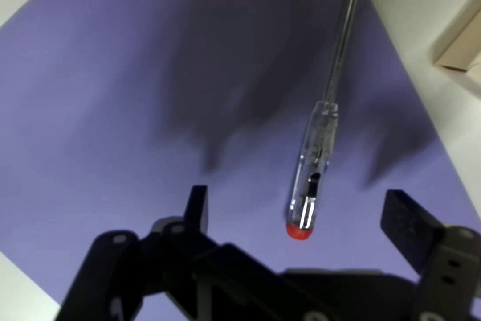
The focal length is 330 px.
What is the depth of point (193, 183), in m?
0.190
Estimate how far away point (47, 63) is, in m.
0.168
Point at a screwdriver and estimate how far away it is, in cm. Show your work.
Pixel: (323, 129)
Edges: (311, 115), (337, 122)
Size in the image = sqrt((337 - 311)^2 + (122 - 115)^2) = 27 px
Actual size ≈ 1.4 cm
Depth = focal length * actual size / size in the image = 330 * 1.4 / 27 = 17.1 cm
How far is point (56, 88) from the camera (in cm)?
17.3
